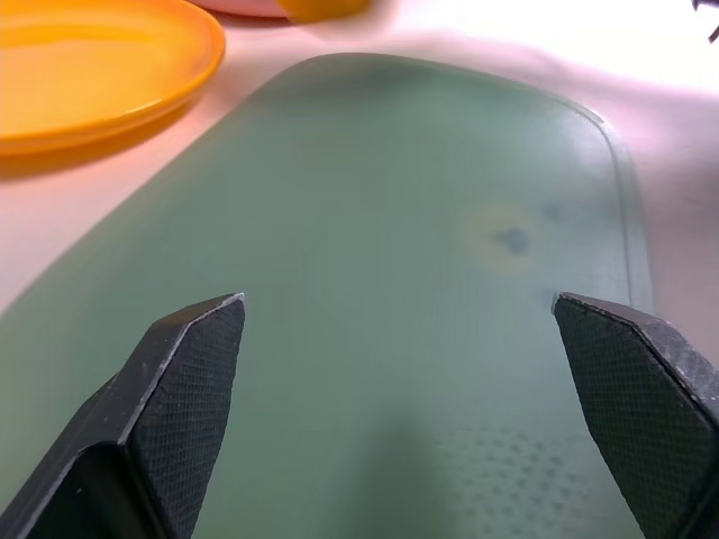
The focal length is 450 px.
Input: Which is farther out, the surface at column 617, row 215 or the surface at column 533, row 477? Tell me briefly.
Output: The surface at column 617, row 215, by depth.
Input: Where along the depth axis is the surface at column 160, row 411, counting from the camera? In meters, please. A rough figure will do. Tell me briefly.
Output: Approximately 0.06 m.
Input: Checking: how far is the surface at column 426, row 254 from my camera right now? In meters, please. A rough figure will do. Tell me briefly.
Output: Somewhere near 0.18 m.
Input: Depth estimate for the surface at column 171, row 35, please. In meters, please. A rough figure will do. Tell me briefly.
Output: Roughly 0.31 m.
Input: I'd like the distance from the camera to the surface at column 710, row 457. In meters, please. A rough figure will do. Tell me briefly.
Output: It's 0.06 m away.
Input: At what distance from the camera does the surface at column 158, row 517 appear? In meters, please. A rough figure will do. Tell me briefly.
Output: That's 0.06 m.
